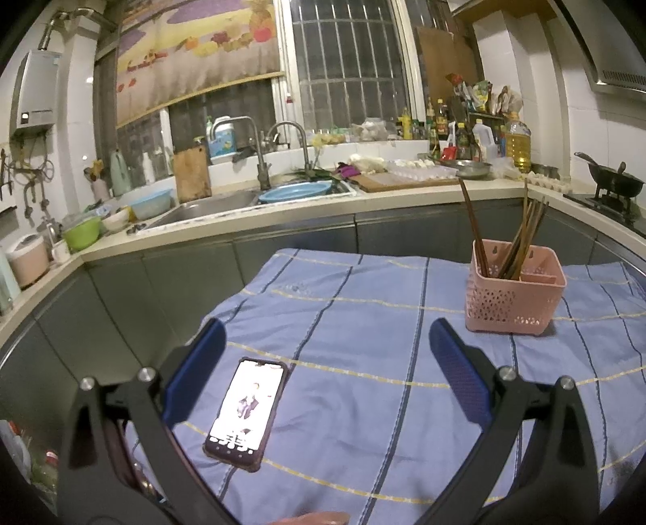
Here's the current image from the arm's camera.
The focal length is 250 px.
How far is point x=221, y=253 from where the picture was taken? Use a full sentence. The camera is separated from point x=221, y=253 by 0.737m.
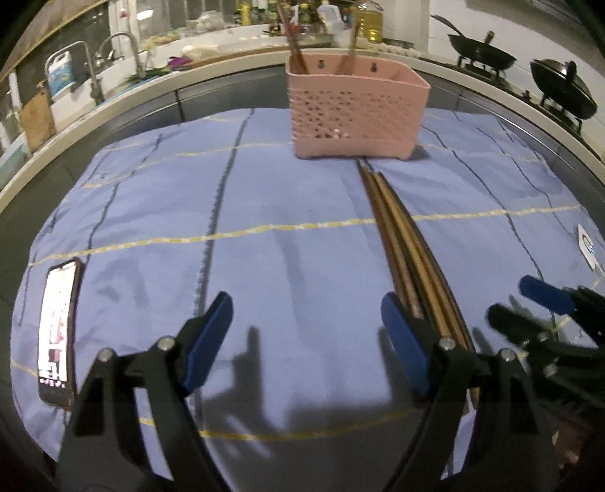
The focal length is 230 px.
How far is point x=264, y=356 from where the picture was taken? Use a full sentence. The camera is separated from point x=264, y=356 by 0.131m.
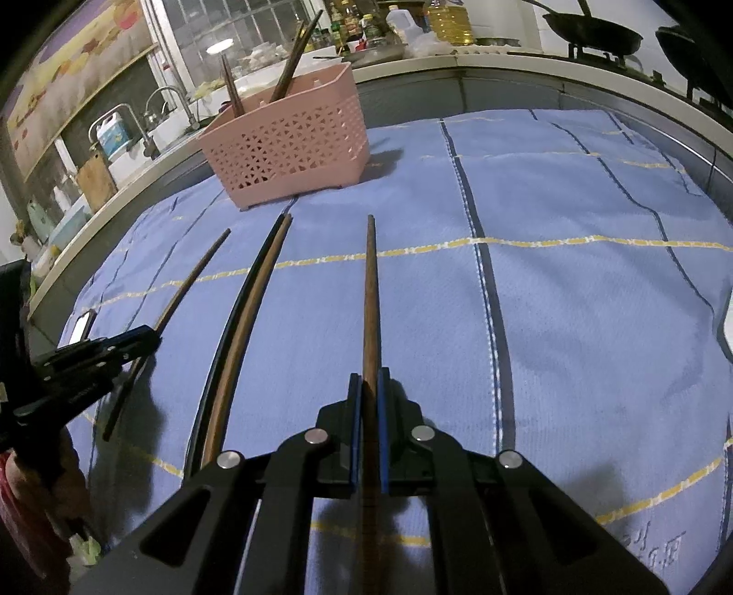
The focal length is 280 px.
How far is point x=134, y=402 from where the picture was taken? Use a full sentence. The camera is separated from point x=134, y=402 by 0.157m.
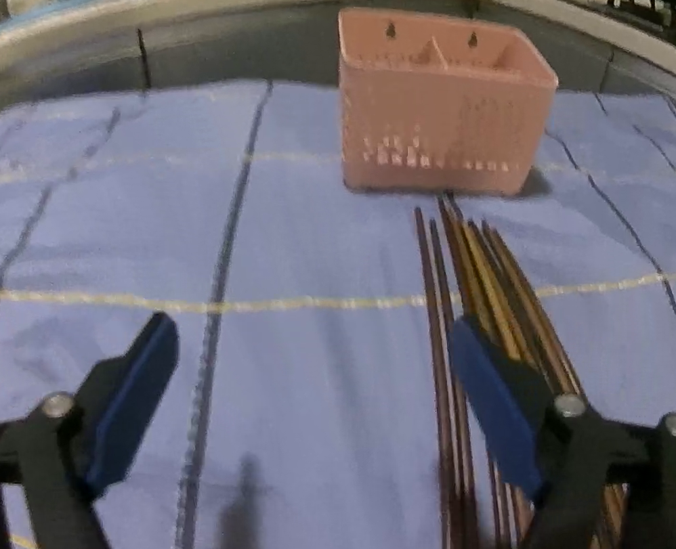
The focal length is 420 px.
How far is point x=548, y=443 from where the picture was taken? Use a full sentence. The camera is separated from point x=548, y=443 by 0.072m.
